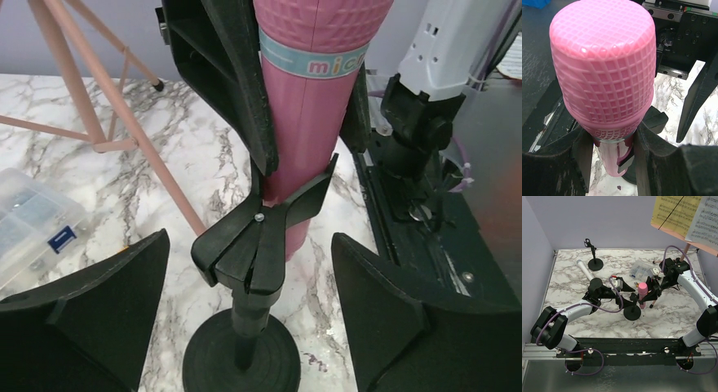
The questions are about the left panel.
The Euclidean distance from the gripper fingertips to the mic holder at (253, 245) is 0.02 metres.
